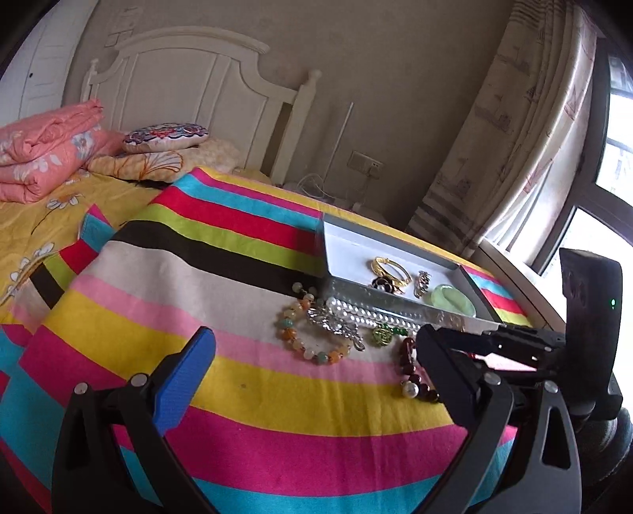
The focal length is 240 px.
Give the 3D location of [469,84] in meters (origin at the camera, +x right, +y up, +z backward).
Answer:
(0.805, 0.916, -0.834)

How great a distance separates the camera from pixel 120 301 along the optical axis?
0.479ft

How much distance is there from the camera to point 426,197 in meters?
0.95

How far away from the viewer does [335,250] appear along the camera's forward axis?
0.34 m

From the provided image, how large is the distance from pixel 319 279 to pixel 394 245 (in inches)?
7.76

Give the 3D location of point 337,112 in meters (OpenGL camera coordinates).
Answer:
(0.104, 0.682, -0.984)

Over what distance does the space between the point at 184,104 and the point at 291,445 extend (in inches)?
52.43

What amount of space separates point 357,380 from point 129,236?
0.27m

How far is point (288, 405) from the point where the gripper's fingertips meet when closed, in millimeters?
64

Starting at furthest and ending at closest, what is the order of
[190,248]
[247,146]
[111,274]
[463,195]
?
1. [247,146]
2. [463,195]
3. [190,248]
4. [111,274]

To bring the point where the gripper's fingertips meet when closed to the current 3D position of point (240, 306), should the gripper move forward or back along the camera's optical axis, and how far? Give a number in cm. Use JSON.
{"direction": "forward", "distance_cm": 6.7}

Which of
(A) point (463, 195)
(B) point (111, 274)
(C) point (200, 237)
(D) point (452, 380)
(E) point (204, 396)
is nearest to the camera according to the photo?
(D) point (452, 380)

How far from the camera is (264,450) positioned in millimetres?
107

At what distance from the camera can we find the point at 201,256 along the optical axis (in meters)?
0.23

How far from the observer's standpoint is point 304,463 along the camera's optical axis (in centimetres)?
10.6

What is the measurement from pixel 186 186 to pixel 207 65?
0.98 meters

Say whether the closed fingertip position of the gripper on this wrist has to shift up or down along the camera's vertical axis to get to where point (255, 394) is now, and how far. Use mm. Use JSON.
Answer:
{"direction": "down", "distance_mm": 53}

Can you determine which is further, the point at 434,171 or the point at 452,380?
the point at 434,171

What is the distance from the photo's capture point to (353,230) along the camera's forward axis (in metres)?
0.38

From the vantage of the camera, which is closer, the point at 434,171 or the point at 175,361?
the point at 175,361

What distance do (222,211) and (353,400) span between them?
0.29 meters

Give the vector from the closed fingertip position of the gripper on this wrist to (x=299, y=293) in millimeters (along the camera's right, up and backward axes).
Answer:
(-15, 1, -110)

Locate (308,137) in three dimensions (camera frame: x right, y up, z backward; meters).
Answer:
(-0.030, 0.574, -1.044)

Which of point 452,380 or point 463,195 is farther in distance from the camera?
point 463,195

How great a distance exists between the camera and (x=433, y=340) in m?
0.09

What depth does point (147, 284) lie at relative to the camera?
0.17 m

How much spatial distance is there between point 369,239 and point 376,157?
86.3cm
